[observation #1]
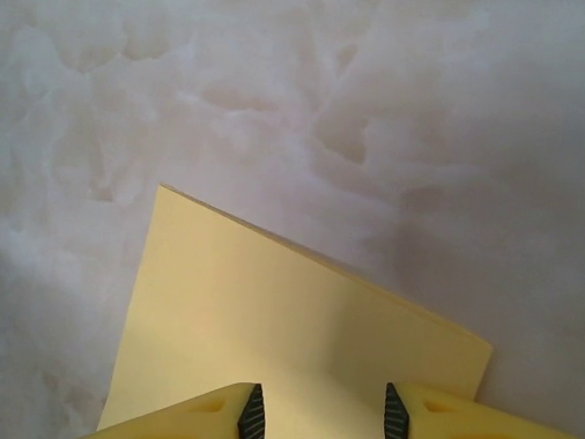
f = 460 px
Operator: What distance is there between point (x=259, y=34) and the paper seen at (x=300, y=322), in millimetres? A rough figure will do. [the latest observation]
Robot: 70 mm
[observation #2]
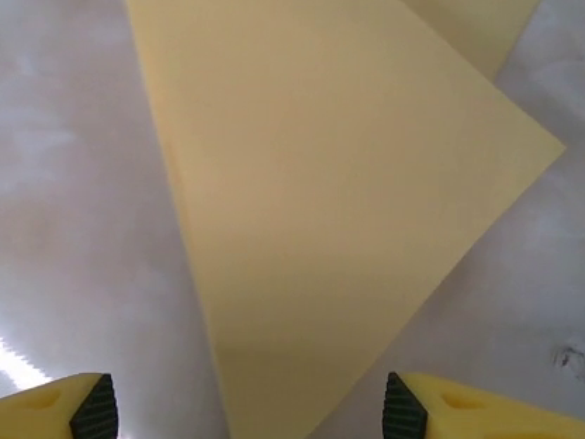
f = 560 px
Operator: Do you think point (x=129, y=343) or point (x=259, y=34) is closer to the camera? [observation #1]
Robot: point (x=259, y=34)
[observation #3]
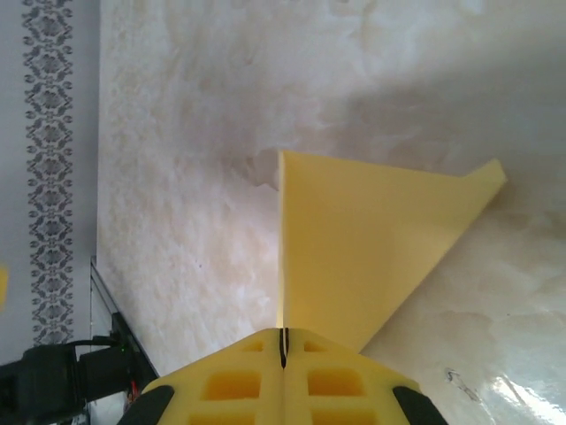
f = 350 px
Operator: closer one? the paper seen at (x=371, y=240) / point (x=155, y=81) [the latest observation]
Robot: the paper seen at (x=371, y=240)
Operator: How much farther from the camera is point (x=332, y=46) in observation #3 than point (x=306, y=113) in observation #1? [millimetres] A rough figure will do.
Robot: 78 mm
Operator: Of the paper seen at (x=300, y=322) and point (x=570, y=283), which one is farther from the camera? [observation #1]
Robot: the paper seen at (x=300, y=322)
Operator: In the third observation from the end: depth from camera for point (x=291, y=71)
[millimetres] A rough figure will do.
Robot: 107 mm
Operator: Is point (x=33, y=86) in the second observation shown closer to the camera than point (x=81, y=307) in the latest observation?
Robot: yes
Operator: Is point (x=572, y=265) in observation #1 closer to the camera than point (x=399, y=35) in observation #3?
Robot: yes
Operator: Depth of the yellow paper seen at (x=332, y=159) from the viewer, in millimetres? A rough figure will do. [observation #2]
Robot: 125 mm
